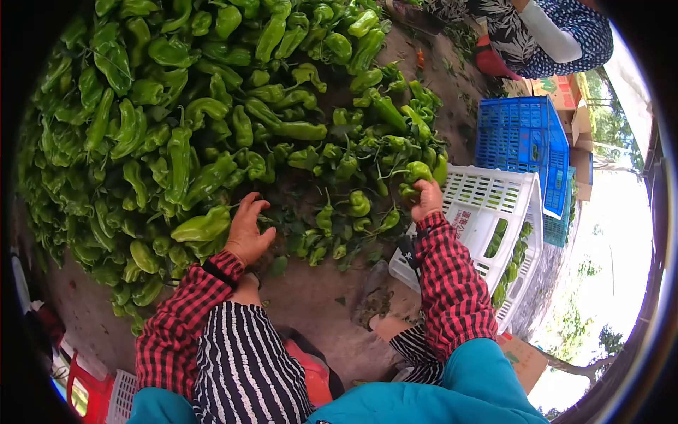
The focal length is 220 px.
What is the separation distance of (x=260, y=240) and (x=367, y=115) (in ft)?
1.335

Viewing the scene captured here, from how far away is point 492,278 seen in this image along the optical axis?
1.149 feet

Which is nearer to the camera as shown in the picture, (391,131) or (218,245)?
(218,245)

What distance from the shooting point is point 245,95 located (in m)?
0.367

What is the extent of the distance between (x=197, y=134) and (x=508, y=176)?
0.718 metres

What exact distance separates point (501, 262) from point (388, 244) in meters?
0.326

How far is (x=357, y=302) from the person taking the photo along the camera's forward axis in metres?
0.614

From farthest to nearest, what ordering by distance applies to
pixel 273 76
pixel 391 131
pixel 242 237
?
pixel 391 131 → pixel 273 76 → pixel 242 237

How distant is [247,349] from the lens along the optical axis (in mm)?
171

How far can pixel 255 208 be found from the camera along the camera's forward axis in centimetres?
35.9

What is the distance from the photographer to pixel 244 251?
318 millimetres

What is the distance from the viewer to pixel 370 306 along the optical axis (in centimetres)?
58.8

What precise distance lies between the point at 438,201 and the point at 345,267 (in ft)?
1.031

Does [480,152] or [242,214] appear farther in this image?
[480,152]

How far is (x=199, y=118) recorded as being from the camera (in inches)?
12.06

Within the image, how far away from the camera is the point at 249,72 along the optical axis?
0.358 m

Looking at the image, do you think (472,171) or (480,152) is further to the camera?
(480,152)

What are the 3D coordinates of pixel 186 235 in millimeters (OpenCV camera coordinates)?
(-291, 42, 337)

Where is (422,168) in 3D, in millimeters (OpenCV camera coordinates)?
(173, -94, 422)

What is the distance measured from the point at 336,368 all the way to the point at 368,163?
2.536ft

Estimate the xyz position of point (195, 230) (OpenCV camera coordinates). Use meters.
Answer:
(-0.261, 0.031, 0.332)

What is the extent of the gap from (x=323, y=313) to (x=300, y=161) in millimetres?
454

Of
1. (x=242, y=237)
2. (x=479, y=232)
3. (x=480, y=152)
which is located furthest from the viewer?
(x=480, y=152)
